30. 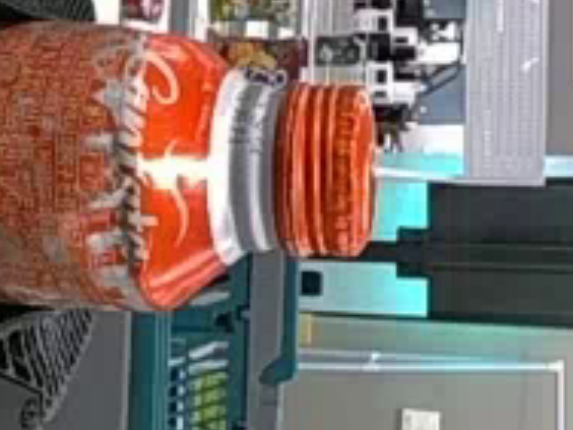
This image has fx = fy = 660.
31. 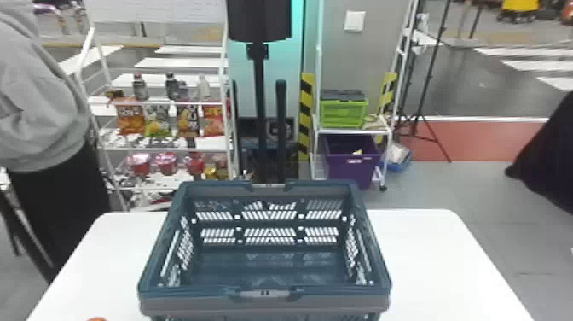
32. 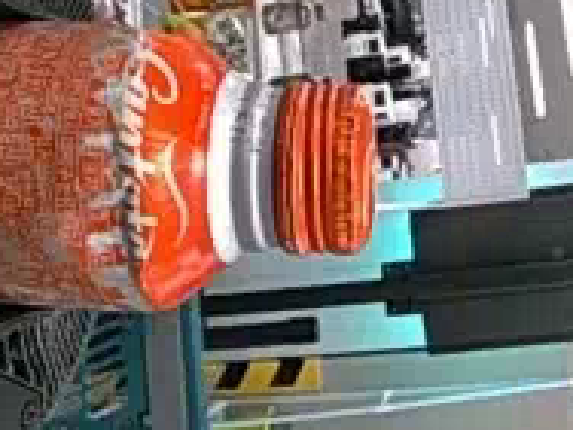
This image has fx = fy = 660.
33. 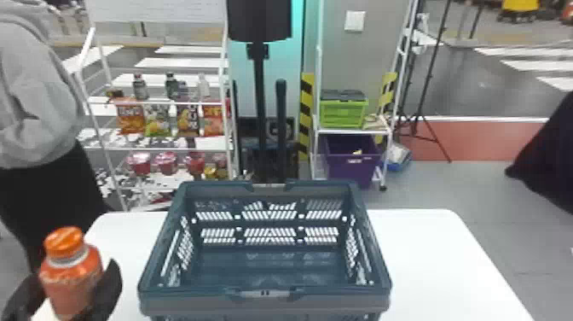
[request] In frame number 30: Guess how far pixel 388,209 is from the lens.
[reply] 7.3 ft
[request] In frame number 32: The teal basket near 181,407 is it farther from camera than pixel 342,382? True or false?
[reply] false
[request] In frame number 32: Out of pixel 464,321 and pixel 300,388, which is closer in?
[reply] pixel 464,321
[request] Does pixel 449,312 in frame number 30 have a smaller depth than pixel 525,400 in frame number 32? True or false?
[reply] true
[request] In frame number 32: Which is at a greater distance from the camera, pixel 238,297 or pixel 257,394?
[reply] pixel 257,394
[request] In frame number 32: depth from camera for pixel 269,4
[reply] 4.6 ft
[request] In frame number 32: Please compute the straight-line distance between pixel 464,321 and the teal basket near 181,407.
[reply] 3.5 ft
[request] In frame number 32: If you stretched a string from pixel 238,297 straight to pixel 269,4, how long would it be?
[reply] 2.1 ft
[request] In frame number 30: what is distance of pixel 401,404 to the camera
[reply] 7.3 ft
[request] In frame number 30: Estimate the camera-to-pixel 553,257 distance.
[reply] 4.6 ft
